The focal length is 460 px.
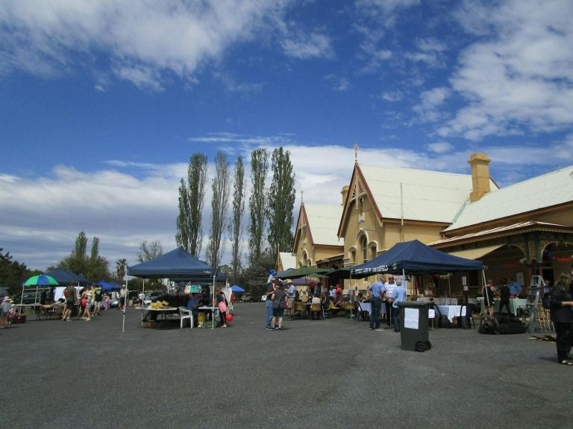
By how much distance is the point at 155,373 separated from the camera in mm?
8398

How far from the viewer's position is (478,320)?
18.4 metres

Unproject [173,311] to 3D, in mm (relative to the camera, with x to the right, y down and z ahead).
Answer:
(-5191, 4472, 21141)

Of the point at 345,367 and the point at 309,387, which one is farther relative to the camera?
the point at 345,367

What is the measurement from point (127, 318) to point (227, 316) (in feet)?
27.9

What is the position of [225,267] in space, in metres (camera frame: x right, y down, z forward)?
(-8.14, 7.04, 61.62)

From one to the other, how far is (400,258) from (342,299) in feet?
26.8

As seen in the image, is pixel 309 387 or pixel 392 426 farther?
pixel 309 387

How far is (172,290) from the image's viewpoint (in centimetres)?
4359

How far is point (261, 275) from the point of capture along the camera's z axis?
169 feet

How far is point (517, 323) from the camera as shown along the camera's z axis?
13508 mm

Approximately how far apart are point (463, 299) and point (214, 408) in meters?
13.1

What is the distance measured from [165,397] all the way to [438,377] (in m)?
4.40

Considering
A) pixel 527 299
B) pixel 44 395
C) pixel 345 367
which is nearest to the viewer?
pixel 44 395

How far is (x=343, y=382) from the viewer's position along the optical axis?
7.47m

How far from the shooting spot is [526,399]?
20.5ft

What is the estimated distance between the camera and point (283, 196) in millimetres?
49188

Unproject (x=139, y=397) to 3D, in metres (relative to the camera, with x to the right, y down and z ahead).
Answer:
(-2.14, 2.65, 6.67)

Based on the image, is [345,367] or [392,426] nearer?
[392,426]

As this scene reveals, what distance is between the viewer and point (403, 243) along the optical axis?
17.6m

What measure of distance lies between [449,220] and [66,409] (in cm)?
2505

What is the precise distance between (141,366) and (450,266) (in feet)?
35.7

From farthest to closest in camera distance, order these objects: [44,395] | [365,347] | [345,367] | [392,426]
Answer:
[365,347] > [345,367] > [44,395] > [392,426]
